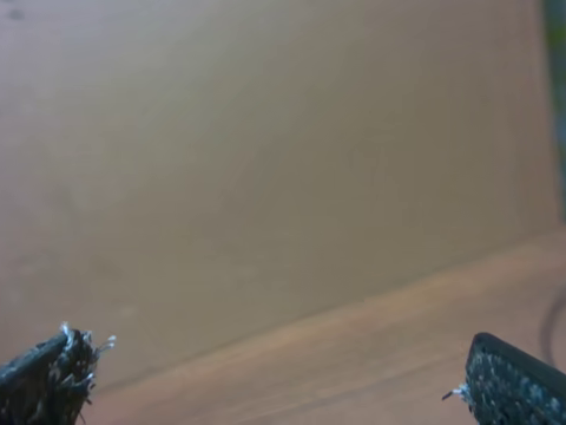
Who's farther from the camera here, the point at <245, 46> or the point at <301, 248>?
point at <301, 248>
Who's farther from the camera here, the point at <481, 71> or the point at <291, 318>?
point at <291, 318>
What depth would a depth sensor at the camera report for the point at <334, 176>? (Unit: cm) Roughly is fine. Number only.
53
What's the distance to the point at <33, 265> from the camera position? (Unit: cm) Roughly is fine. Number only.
54
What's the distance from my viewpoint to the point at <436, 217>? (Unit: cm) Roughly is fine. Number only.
56
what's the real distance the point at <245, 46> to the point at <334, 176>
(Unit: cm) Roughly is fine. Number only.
20
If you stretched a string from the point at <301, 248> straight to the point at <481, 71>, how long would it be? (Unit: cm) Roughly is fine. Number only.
34
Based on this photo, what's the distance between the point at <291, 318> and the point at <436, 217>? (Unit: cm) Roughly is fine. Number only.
26
